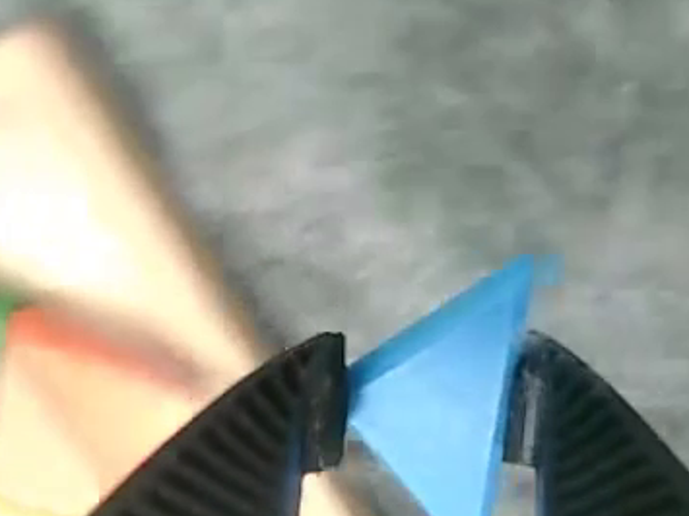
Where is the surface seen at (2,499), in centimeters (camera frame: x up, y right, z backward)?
(-4.4, -6.1, -17.2)

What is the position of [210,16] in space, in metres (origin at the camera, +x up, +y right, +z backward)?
(0.038, -0.021, -0.139)

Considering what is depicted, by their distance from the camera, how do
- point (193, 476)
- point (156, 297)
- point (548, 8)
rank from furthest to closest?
point (156, 297) > point (548, 8) > point (193, 476)

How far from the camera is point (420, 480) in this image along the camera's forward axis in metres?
0.12

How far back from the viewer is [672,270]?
14.0 centimetres

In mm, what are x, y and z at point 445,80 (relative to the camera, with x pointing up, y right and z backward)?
(28, 16, -136)

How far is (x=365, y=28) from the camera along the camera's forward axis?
135 millimetres

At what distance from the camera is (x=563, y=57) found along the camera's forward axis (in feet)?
0.43

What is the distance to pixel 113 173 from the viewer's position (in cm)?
14.4

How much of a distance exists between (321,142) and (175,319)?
0.129 feet

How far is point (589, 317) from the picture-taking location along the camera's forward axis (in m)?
0.15

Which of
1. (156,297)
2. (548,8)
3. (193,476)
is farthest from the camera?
(156,297)

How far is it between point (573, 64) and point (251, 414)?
0.07m

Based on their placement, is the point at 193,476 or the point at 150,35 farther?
the point at 150,35

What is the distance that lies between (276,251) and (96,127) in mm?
35

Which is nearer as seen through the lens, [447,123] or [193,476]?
[193,476]

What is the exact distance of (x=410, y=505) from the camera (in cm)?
16.8

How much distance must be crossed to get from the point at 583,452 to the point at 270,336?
0.07 meters

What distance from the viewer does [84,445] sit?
164 mm

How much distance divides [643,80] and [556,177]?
0.81 inches

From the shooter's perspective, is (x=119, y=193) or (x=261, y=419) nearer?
(x=261, y=419)

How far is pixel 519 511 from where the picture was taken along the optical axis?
6.47 inches
